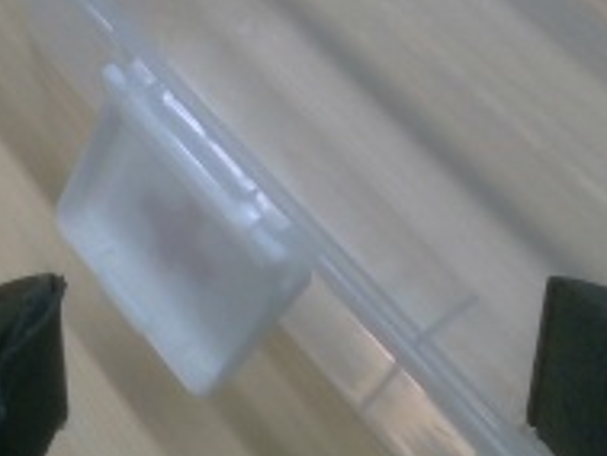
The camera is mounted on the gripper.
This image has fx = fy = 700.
### Camera-to-pixel <8, 178> range? A rough figure will do.
Around 25cm.

### how far away is pixel <120, 130> from the camera in this shot
A rough figure will do.
It's 17cm away.

### What's the camera's distance to pixel <399, 447>? A rough figure will do.
I'd estimate 23cm.

